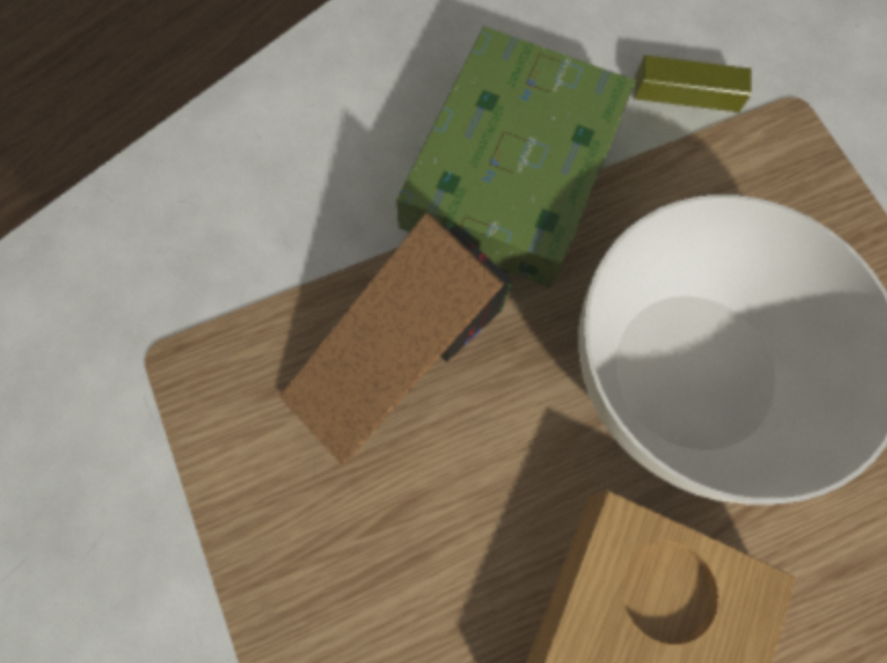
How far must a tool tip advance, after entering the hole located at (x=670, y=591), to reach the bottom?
0.9 cm

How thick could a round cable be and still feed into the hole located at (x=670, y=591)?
4.3 cm

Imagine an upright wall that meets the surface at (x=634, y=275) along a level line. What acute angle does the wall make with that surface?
37°

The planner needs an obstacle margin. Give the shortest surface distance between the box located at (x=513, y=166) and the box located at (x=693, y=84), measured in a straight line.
1.7 cm

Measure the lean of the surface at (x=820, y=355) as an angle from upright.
37°

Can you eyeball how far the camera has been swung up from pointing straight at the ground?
18°

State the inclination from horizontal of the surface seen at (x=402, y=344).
32°

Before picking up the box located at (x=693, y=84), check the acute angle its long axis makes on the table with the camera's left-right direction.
8°

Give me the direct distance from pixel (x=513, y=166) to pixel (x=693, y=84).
13.2 cm

